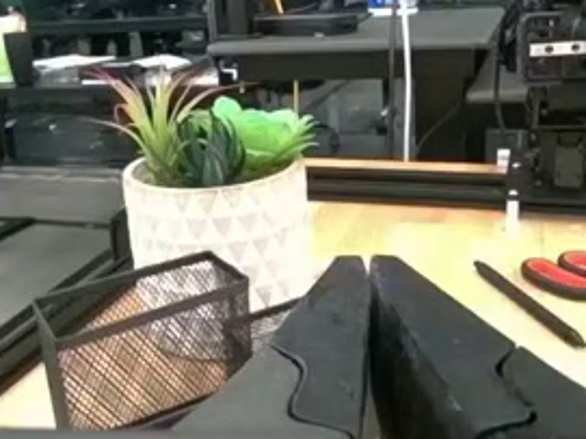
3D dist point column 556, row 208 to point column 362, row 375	70.5 centimetres.
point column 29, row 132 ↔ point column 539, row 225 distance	373.4 centimetres.
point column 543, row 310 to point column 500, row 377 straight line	48.2 centimetres.
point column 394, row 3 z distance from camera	138.6 centimetres.
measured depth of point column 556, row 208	72.4 centimetres.
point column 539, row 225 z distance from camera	69.4 centimetres.
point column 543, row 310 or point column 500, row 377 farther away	Point column 543, row 310.
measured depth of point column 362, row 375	7.1 centimetres.
